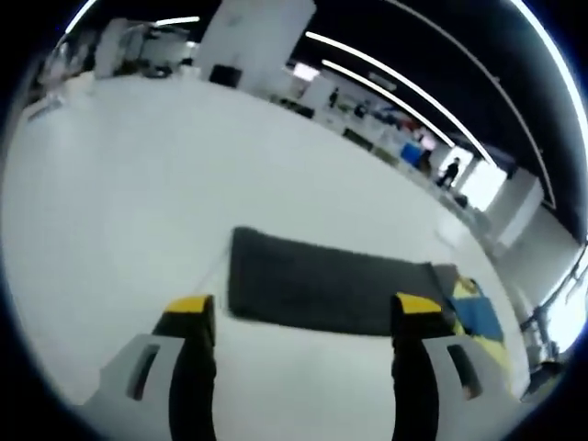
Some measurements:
In this picture, how far from the camera is the grey sleeve seen at (321,284)?
Answer:
0.171 m
Under 0.2 m from the camera, the point at (219,108)? (Y/N)
Answer:
N
What distance is the point at (460,281) from the camera at?
Answer:
0.311 m
Would you say the point at (211,173) or the point at (294,171) is farther from the camera?
Answer:
the point at (294,171)
closest to cam between the point at (246,76) and the point at (326,54)?
Answer:
the point at (246,76)
How far would I have to move to get from the point at (211,173) to the point at (460,281) in a straight line?
Answer:
0.522 m
